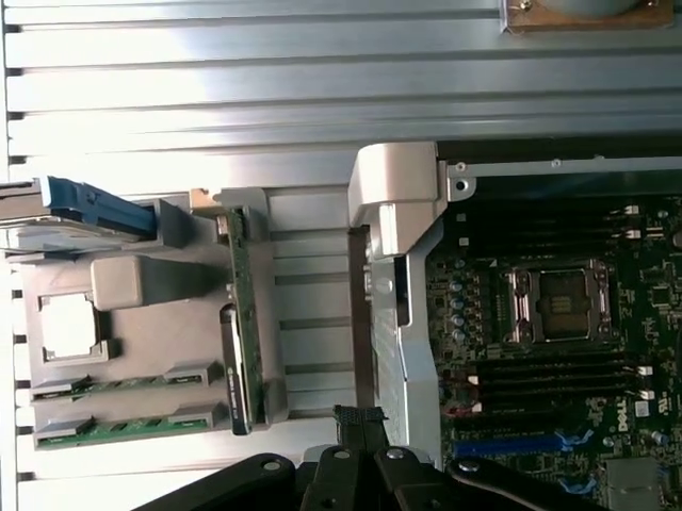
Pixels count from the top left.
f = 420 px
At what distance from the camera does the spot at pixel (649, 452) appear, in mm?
Approx. 360 mm.

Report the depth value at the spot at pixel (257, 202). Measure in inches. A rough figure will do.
Approx. 15 in.

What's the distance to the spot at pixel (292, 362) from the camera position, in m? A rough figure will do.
Approx. 0.37 m.

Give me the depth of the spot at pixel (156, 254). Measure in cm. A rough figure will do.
Approx. 36 cm.

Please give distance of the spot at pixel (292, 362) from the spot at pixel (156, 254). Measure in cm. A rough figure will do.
Approx. 15 cm.

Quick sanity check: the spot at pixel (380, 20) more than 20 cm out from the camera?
Yes.

